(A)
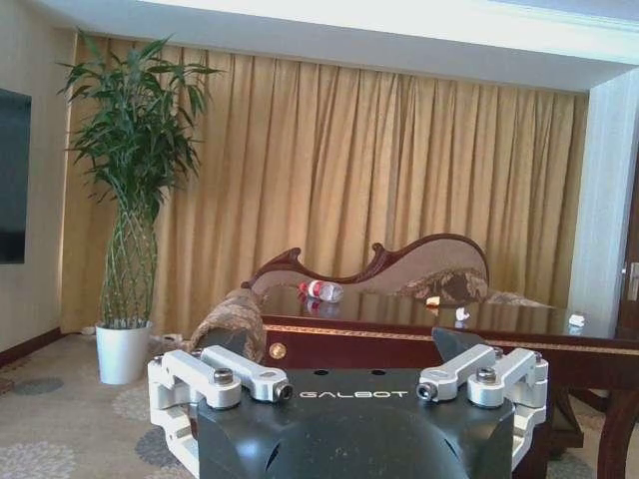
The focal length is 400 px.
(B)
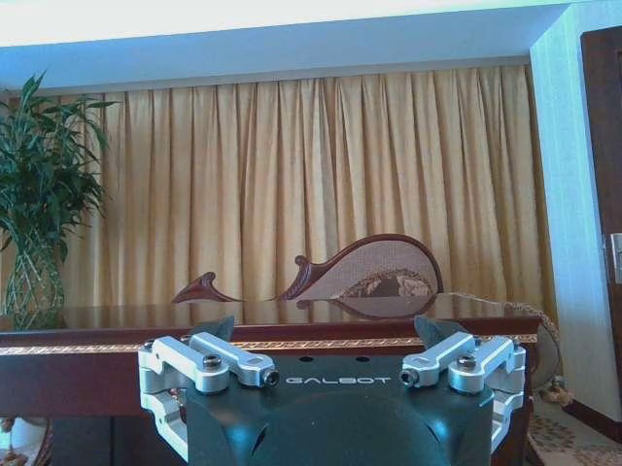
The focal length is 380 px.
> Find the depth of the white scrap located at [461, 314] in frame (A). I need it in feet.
3.9 ft
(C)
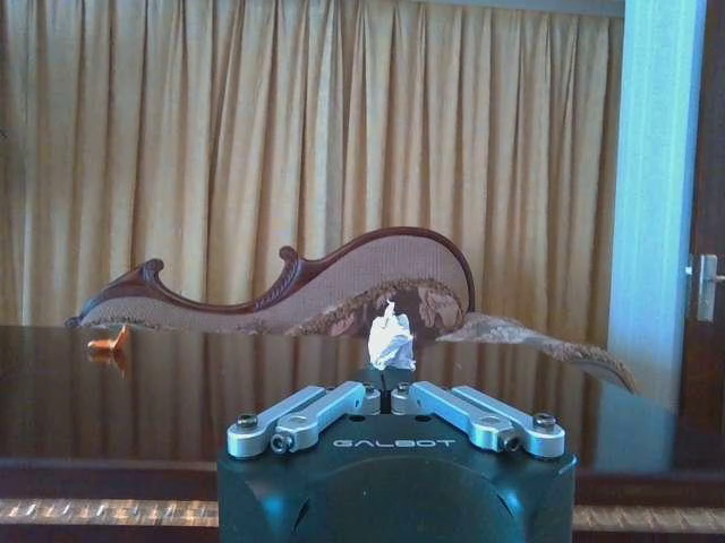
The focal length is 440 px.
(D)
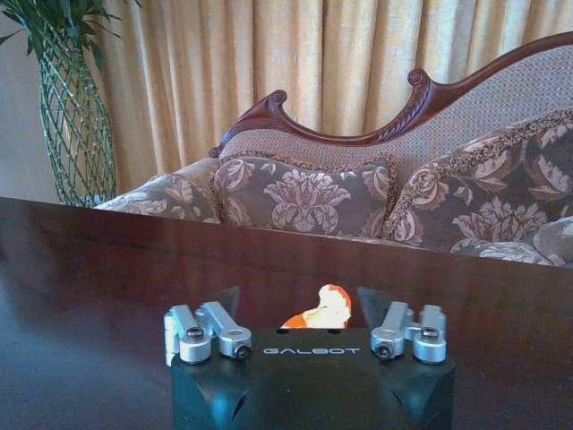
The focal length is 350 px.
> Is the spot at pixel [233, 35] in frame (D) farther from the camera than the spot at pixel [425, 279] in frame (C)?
yes
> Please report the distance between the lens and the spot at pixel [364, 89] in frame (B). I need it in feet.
9.6 ft
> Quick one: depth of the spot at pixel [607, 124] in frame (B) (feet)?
6.0 ft
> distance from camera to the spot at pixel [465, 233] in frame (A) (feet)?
10.8 ft
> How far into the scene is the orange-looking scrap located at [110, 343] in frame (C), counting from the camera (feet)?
1.9 ft
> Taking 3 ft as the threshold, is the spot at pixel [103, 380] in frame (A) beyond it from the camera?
yes
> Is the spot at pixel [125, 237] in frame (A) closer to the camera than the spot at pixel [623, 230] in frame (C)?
no
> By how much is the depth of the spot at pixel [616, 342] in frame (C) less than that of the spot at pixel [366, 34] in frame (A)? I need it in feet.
1.2 ft
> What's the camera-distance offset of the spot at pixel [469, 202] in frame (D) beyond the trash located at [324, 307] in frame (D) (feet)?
2.9 ft
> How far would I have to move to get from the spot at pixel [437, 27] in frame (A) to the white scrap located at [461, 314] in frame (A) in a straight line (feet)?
6.4 ft
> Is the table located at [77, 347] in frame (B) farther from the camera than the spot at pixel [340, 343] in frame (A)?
no
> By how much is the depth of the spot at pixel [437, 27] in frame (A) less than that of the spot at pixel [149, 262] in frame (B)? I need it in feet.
1.6 ft
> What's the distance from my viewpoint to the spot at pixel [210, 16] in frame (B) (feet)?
7.0 ft
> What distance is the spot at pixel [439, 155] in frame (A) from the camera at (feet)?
10.8 ft
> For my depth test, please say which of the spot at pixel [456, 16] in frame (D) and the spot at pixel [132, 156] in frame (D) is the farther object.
the spot at pixel [132, 156] in frame (D)
